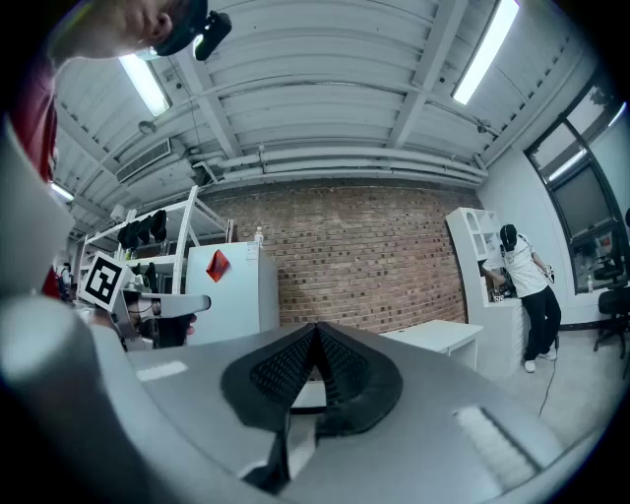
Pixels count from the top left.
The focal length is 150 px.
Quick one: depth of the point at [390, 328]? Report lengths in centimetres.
The camera is 123.6 cm from the point at [390, 328].

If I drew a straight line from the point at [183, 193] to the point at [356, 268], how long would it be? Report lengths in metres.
They're about 2.352 m apart.

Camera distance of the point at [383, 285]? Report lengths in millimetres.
Somewhere near 1356 mm.

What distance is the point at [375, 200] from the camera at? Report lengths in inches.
The point at [375, 200] sits about 64.3 in away.

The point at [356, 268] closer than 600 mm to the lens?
No

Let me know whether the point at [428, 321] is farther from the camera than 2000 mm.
No

